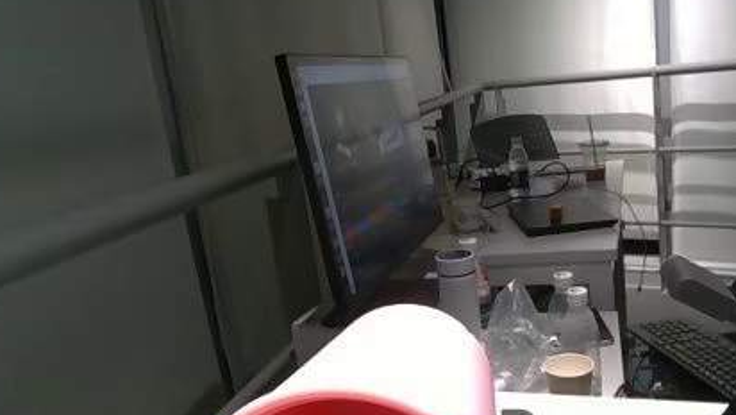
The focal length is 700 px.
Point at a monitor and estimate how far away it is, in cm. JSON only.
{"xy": [363, 181], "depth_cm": 108.6}
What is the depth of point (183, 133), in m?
1.263
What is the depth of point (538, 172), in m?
2.255
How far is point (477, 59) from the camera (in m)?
3.158
